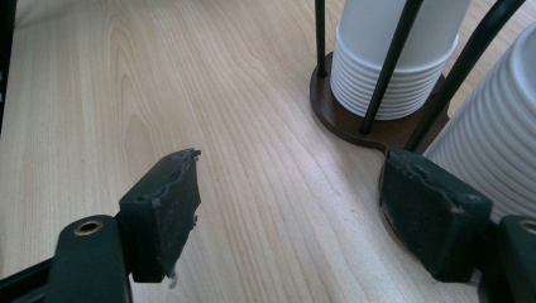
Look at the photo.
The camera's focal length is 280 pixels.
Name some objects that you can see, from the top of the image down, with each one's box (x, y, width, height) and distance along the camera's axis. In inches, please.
white ribbed cup: [331, 0, 138, 120]; 6.2 in
white ribbed cup: [425, 24, 111, 198]; 4.3 in

